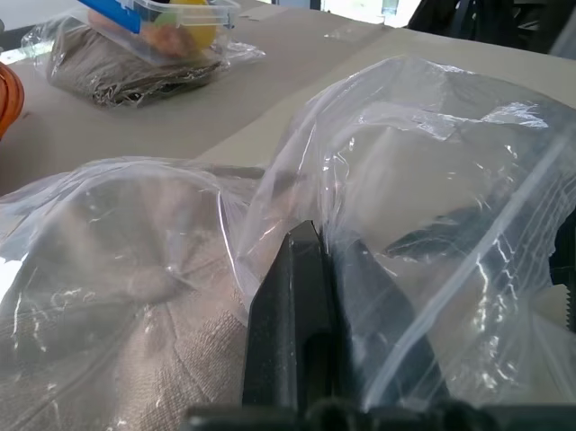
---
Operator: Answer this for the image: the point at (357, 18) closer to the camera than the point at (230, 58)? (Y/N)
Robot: N
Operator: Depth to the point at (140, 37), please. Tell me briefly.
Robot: 343 mm, roughly.
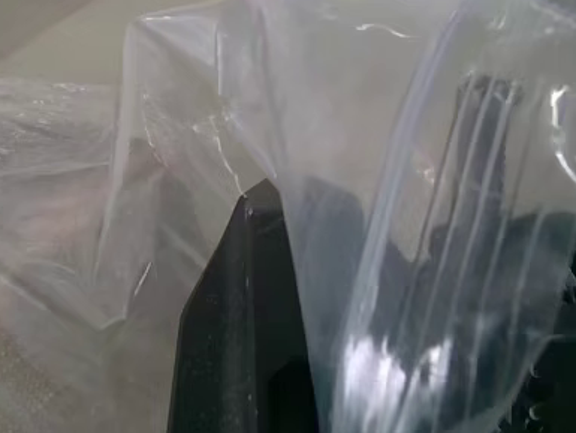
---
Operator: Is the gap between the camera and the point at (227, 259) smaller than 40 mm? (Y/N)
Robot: N
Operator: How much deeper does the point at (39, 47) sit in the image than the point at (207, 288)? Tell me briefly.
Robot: It's 233 mm farther away.
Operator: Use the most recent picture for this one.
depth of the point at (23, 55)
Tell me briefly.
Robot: Maybe 296 mm.
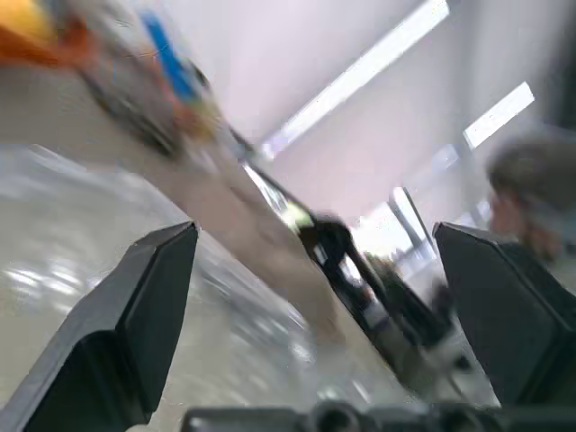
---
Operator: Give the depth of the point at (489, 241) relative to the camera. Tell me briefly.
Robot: About 83 mm from the camera.
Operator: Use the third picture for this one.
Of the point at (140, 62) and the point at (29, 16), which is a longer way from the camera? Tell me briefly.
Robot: The point at (140, 62) is deeper.
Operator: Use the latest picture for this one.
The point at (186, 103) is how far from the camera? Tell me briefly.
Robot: 444 mm, roughly.
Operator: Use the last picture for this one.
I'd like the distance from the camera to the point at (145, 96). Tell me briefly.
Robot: It's 399 mm away.
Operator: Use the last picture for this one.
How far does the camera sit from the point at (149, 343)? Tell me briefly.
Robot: Maybe 70 mm.
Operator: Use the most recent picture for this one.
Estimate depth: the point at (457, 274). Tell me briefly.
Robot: Estimated at 98 mm.
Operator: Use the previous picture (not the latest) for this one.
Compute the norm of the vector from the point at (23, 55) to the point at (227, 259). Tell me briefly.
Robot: That's roughly 276 mm.
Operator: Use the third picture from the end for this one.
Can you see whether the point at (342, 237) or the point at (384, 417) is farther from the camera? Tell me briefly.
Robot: That's the point at (342, 237).
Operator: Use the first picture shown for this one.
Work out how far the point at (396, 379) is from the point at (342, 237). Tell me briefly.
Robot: It's about 32 mm.
